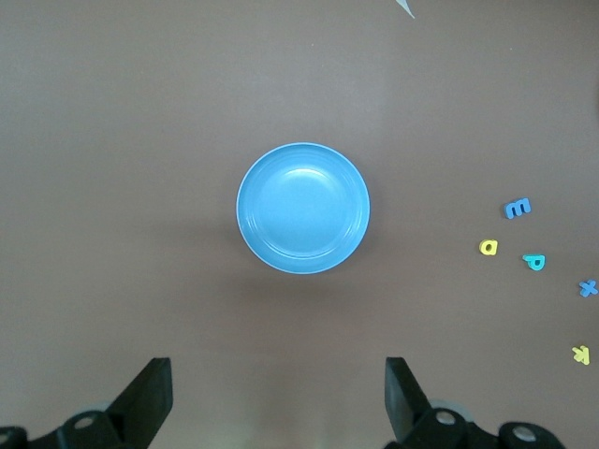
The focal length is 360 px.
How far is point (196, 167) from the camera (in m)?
0.548
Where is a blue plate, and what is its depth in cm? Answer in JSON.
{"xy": [302, 196], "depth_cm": 54.9}
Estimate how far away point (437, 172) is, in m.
0.553
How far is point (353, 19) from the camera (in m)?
0.510
